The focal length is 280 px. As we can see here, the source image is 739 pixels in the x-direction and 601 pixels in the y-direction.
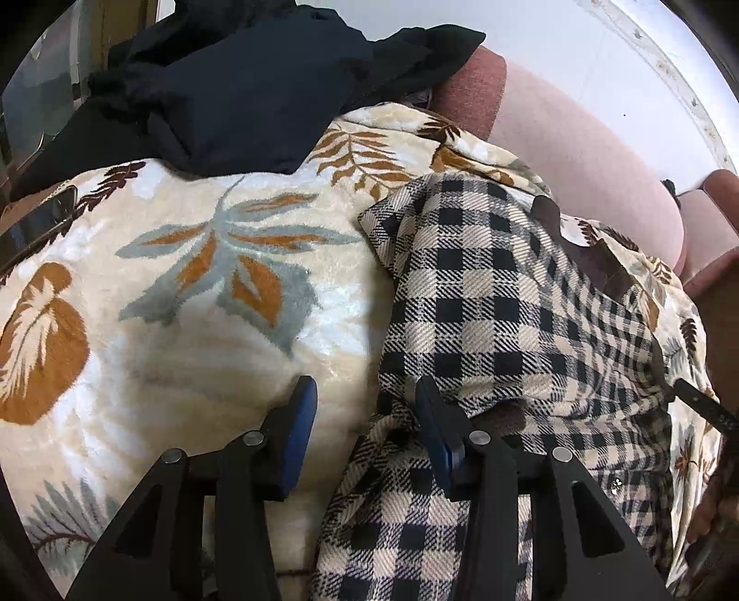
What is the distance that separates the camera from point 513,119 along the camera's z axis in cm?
34.6

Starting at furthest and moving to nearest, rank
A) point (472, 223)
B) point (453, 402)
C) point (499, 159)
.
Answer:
point (499, 159) > point (472, 223) > point (453, 402)

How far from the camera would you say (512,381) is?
0.110 meters

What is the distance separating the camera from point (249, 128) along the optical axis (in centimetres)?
18.9

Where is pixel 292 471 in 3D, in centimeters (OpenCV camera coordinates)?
(-2.3, 4.9, 7.5)

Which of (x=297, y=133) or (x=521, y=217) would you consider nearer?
(x=521, y=217)

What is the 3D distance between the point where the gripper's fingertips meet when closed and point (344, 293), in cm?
5.6

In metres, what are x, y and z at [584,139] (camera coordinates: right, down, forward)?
(0.399, -0.313, 0.335)

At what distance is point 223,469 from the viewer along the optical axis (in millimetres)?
62

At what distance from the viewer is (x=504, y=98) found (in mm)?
330

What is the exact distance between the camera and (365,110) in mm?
294

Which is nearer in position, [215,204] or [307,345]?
[307,345]

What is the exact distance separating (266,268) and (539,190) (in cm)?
44.6

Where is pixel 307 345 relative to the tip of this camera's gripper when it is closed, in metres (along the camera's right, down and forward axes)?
(-0.028, -0.018, 0.003)

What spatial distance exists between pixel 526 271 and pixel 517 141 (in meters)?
0.387

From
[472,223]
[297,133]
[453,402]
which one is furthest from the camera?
[297,133]

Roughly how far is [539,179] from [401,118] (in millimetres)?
269

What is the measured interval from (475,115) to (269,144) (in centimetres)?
34.6

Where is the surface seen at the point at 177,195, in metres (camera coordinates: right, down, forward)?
(-0.156, -0.094, 0.182)

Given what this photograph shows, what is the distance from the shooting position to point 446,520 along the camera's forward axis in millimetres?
95

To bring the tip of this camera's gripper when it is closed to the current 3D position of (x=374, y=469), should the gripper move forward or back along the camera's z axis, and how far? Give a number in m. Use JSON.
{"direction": "back", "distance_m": 0.025}

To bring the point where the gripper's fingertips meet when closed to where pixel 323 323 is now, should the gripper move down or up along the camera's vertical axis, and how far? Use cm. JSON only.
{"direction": "up", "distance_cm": 2.8}

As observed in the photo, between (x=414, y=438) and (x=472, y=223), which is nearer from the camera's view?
(x=414, y=438)

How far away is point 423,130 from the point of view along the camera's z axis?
12.07 inches

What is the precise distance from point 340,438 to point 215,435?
0.185ft

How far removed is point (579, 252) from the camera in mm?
292

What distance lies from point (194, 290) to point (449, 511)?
0.556ft
